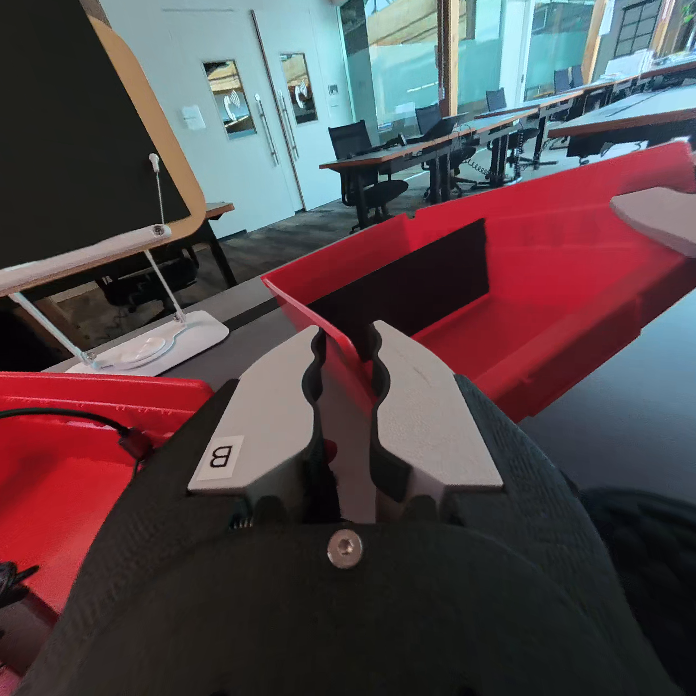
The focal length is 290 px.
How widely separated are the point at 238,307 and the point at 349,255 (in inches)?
10.43

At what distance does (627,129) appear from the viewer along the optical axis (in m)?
1.150

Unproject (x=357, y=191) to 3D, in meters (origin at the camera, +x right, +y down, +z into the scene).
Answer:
(0.080, -1.304, 2.439)

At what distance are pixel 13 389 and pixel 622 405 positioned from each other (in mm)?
505

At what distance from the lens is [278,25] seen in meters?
3.899

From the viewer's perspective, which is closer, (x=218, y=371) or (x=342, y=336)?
(x=342, y=336)

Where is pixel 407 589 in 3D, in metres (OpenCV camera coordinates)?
(0.009, 0.037, 0.045)

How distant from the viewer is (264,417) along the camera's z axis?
0.085 m

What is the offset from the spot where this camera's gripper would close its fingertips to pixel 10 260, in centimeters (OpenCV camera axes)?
(-35.4, -8.7, 15.3)

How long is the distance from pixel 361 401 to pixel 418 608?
5.73 inches

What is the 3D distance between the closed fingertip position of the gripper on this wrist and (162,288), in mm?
1724

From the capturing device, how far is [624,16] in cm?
472.0

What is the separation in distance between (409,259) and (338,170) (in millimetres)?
2622

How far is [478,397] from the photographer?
0.300ft

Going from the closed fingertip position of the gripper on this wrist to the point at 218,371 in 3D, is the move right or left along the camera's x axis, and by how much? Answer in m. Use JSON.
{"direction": "left", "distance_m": 0.165}

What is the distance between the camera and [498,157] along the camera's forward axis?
11.435ft

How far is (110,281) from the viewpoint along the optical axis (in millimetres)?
1834

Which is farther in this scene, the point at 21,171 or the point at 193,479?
the point at 21,171

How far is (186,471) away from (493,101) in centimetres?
523.8

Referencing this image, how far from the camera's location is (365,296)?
24.0 cm

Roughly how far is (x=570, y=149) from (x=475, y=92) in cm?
493.4

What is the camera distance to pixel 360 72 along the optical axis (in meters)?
4.520

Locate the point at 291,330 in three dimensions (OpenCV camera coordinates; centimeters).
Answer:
(-8.2, -2.5, 42.4)

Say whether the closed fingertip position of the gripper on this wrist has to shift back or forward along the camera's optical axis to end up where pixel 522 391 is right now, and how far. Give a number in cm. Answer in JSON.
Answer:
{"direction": "back", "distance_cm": 2.6}

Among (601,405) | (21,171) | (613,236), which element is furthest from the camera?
(21,171)

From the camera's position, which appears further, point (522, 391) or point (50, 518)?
point (50, 518)

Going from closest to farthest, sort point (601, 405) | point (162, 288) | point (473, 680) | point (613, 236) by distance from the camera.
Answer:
point (473, 680) < point (613, 236) < point (601, 405) < point (162, 288)
